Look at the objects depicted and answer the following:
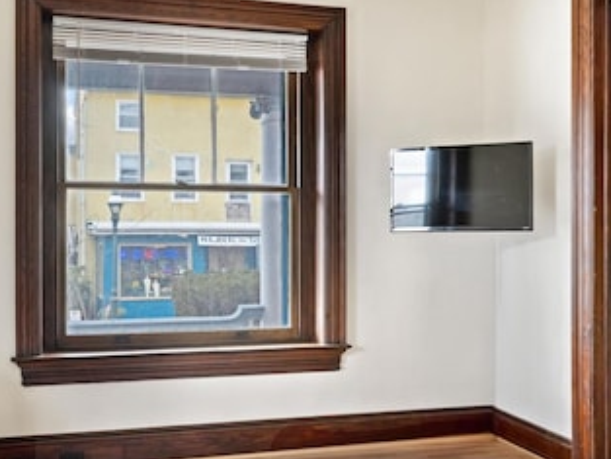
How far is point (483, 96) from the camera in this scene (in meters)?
4.68

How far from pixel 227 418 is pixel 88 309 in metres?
0.89

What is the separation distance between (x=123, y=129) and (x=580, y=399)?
256 cm

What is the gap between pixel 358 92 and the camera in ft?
14.6

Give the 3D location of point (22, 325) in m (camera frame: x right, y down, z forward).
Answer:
(-1.34, 0.45, 3.84)

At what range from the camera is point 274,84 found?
4.45 m

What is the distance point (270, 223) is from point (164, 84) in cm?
90

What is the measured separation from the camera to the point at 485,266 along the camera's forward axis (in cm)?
465

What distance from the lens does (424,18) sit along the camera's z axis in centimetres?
459

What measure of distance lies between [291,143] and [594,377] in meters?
1.90

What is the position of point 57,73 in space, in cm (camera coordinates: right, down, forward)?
(-122, -77, 405)

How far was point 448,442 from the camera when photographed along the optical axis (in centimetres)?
447

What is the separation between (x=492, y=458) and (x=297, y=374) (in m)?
1.07

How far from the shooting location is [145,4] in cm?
409

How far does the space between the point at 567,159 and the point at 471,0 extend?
121cm

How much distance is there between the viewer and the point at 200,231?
4.27 metres

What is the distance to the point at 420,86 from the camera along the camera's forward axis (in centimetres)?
457

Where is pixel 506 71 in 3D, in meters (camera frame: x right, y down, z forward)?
(1.06, -0.84, 4.48)
